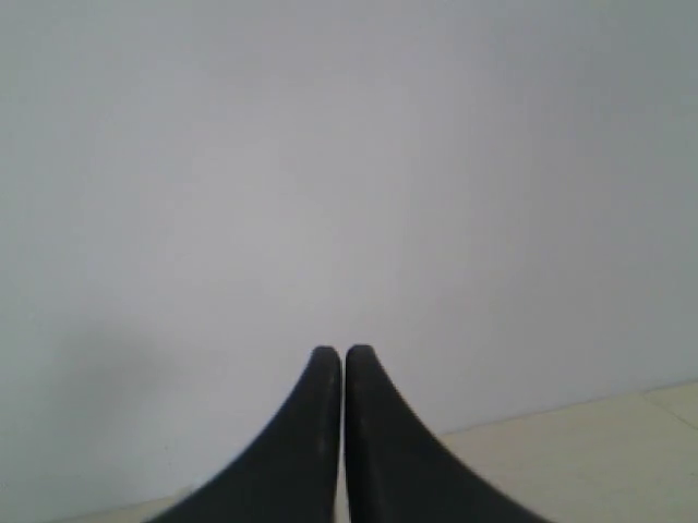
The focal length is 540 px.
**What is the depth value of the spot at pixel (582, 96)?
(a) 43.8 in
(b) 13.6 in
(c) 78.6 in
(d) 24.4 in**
(d) 24.4 in

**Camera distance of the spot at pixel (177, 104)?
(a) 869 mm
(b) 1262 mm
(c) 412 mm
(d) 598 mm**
(d) 598 mm

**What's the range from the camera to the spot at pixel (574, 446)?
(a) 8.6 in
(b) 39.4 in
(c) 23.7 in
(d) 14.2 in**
(c) 23.7 in

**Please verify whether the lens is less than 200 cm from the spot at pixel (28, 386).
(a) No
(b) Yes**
(b) Yes

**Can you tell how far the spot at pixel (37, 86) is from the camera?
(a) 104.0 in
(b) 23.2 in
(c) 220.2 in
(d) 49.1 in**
(b) 23.2 in

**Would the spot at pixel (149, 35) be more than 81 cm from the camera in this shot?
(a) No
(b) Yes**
(a) No

